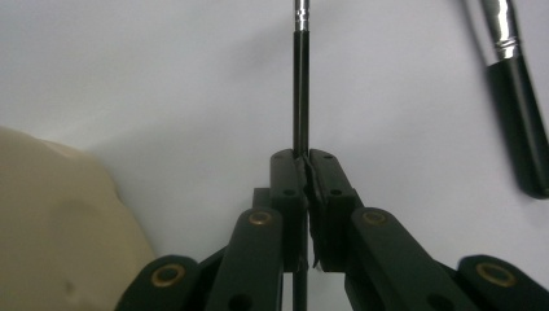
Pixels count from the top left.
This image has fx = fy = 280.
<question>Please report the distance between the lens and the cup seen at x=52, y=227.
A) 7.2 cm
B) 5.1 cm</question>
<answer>A</answer>
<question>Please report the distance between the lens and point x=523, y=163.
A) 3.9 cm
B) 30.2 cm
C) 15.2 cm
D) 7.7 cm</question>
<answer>C</answer>
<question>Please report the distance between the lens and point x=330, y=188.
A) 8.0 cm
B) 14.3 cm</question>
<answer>A</answer>
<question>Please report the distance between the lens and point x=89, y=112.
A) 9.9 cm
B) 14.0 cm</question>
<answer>B</answer>
